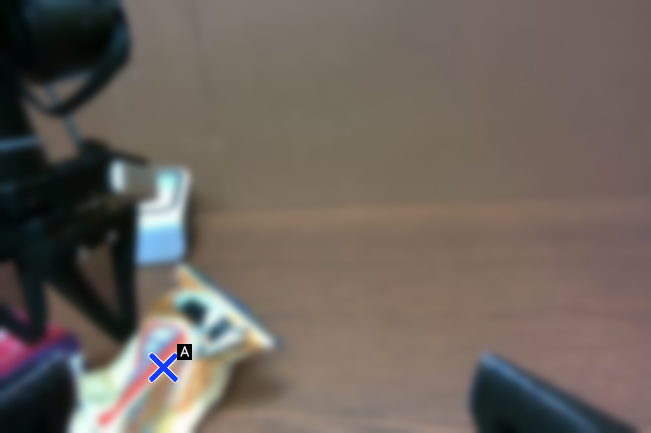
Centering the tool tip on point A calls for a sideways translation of 8 cm to the left.
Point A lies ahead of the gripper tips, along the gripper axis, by 15 cm.
